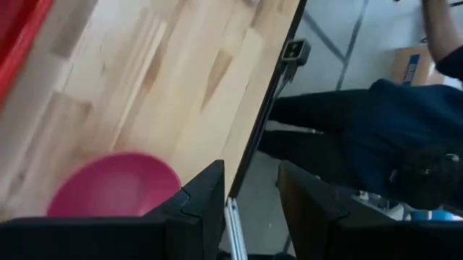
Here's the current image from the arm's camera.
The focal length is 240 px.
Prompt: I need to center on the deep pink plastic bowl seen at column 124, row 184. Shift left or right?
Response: Left

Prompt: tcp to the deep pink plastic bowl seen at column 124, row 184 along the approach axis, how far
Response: Roughly 7.4 in

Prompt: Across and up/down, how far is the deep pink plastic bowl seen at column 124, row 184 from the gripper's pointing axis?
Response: 6.5 in left and 5.0 in down

